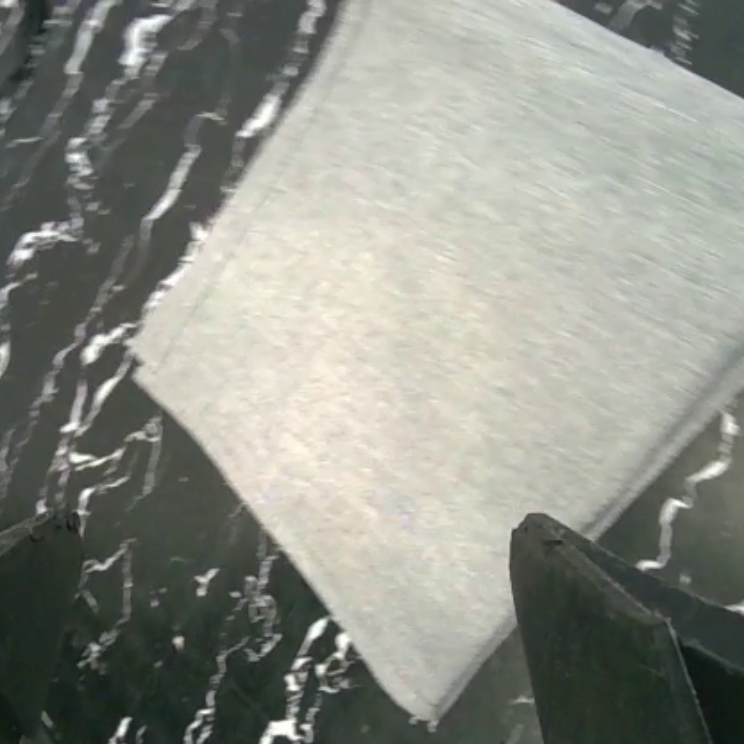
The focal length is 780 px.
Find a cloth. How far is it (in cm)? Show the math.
Pixel: (530, 242)
Edge pixels: (252, 510), (669, 64)
Apparent size = sqrt((669 - 252)**2 + (510 - 64)**2) = 611 px
True size ~ 26.0 cm
Distance from the camera = focal length * true size / apparent size = 780 * 26.0 / 611 = 33.2 cm
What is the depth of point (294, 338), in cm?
37.8
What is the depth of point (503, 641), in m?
0.305
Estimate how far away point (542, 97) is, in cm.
32.7
